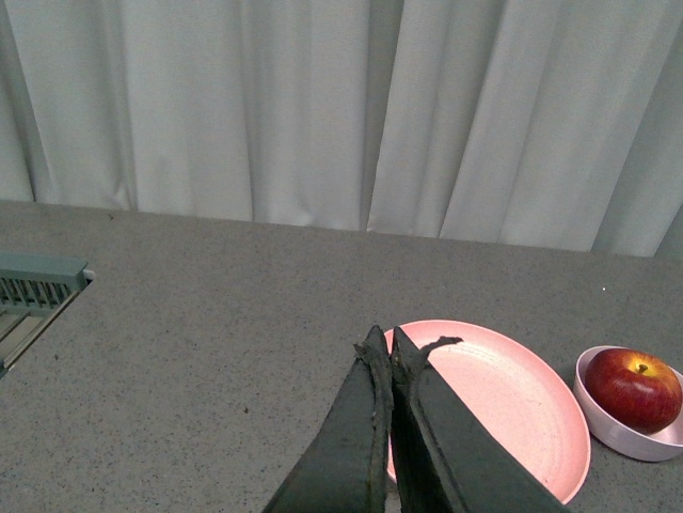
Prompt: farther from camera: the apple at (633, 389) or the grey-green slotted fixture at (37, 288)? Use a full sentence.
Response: Between the apple at (633, 389) and the grey-green slotted fixture at (37, 288), the more distant from the lens is the grey-green slotted fixture.

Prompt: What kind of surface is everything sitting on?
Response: a grey speckled surface

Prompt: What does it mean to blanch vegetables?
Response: boil briefly, then chill in ice water

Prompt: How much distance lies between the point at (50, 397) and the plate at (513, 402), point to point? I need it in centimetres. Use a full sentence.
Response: The point at (50, 397) and the plate at (513, 402) are 46.8 cm apart.

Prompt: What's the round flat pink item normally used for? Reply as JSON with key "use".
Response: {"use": "serving food"}

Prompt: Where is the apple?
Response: The apple is in the small bowl on the right.

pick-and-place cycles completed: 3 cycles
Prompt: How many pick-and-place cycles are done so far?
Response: 3 cycles

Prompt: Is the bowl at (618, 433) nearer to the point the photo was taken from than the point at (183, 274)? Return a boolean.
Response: True

